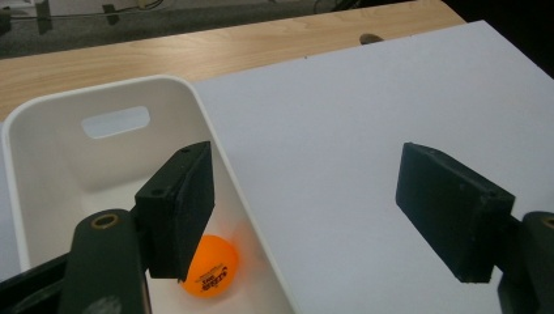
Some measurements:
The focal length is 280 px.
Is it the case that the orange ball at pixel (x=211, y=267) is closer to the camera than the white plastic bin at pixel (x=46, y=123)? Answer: nope
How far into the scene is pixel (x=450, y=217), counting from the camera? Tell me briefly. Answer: Estimated at 7.8 cm.
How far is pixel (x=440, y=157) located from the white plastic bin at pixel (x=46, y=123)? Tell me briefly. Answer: I get 20.0 cm.
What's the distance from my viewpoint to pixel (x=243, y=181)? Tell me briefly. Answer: It's 26.2 cm away.
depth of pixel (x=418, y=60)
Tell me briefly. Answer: Close to 41.1 cm.
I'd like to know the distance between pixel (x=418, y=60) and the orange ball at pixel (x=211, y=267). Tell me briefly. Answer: About 39.6 cm.
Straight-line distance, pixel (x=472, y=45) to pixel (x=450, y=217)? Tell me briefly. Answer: Best guess: 50.8 cm.
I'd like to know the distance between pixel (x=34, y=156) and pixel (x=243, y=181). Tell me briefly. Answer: Straight line: 15.0 cm.
